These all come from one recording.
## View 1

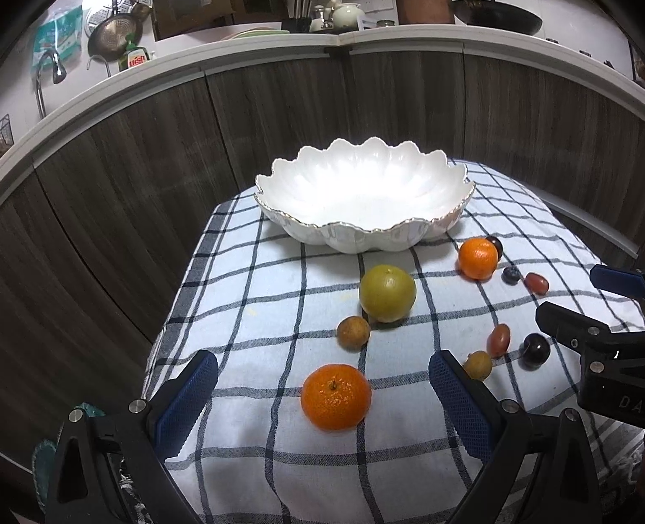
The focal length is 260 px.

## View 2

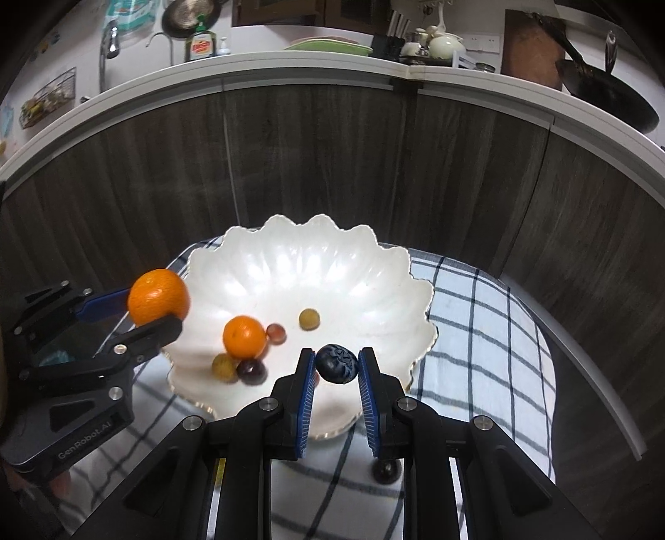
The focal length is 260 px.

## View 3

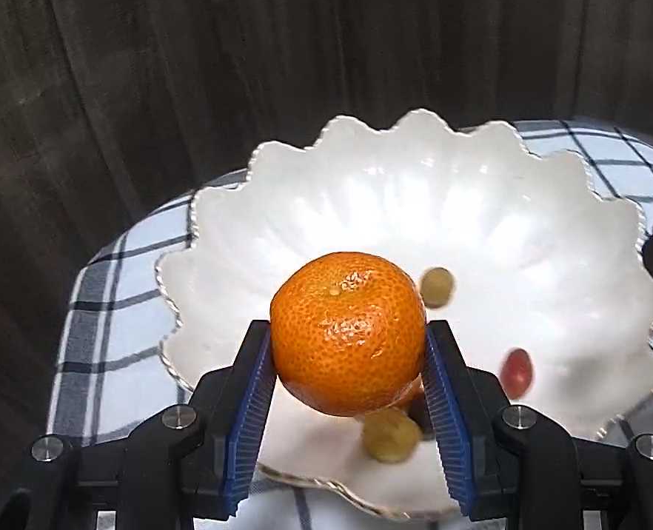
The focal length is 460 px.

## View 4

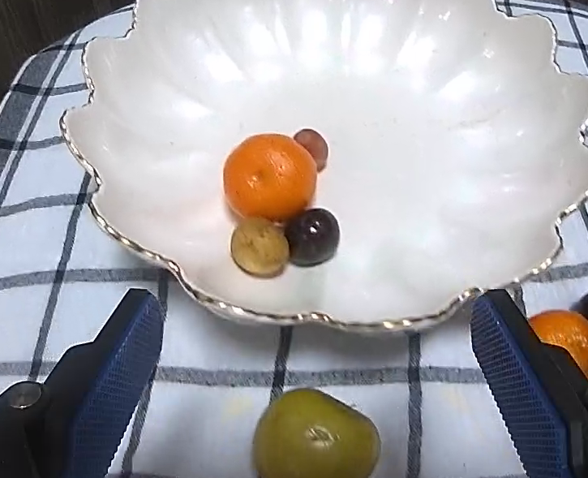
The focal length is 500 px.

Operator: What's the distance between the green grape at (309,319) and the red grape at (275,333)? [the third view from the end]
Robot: 41 mm
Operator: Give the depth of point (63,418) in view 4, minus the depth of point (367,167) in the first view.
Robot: -339 mm
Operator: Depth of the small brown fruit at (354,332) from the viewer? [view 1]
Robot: 186 mm
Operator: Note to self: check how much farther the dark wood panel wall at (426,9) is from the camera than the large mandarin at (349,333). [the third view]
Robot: 450 mm
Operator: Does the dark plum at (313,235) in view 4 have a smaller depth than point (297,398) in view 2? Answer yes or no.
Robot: No
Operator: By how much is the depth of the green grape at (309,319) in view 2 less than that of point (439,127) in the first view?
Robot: 297 mm
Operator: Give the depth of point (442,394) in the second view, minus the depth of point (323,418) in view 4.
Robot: 59 mm
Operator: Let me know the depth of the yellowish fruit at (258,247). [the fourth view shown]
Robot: 220 mm
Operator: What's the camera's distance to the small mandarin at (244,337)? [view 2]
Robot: 228 mm
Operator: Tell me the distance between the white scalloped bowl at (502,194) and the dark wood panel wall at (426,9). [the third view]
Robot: 392 mm
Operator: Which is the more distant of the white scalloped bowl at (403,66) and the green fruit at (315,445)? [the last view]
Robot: The white scalloped bowl
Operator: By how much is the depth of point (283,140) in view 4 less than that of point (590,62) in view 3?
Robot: 224 mm
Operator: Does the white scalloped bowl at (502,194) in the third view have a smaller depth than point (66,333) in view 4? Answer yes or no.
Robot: No
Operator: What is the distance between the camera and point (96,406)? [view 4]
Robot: 81 mm
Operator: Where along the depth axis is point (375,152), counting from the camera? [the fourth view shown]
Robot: 286 mm
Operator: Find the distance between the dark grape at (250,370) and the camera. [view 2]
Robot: 217 mm
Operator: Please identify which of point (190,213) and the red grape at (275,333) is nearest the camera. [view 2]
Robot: The red grape at (275,333)
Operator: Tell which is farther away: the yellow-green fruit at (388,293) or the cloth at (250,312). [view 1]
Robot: The cloth
